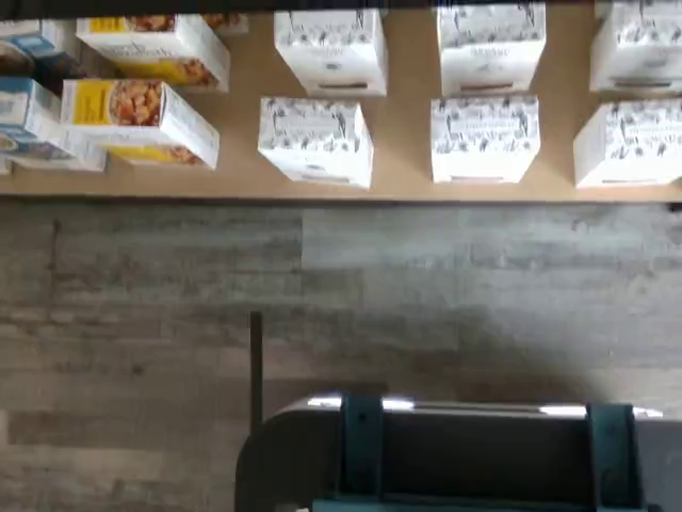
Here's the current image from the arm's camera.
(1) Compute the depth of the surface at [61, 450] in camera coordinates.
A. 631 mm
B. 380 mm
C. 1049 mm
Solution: C.
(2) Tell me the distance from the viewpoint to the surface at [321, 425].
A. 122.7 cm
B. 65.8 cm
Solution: B.
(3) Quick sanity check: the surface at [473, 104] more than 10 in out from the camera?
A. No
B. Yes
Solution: B.
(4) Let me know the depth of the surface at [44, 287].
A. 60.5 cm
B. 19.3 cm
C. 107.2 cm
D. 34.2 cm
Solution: C.
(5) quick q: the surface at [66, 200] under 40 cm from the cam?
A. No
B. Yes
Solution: A.
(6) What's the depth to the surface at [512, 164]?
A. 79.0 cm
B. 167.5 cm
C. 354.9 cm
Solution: A.
